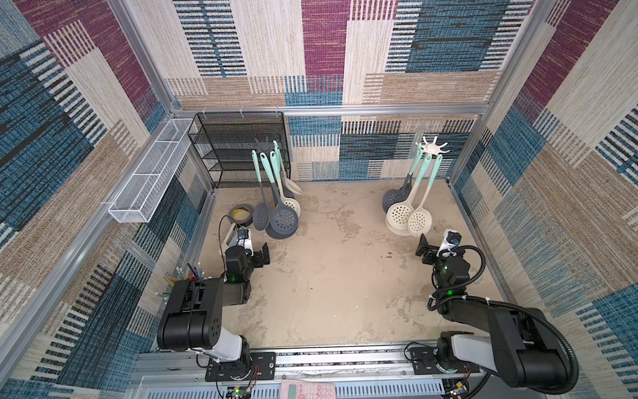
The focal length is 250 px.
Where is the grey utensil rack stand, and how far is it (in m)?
(265, 147), 0.762 m
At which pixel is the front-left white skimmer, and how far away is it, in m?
(290, 205), 0.955 m
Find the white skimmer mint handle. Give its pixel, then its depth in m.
(293, 187), 1.065 m
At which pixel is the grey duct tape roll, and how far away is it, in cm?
(246, 224), 106.9 cm
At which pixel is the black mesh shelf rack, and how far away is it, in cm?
(225, 140), 108.2 cm
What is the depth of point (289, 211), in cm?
91.8
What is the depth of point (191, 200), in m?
1.100
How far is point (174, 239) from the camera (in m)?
0.966
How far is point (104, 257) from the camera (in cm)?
66.0
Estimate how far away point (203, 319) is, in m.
0.455
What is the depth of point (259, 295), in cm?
88.7
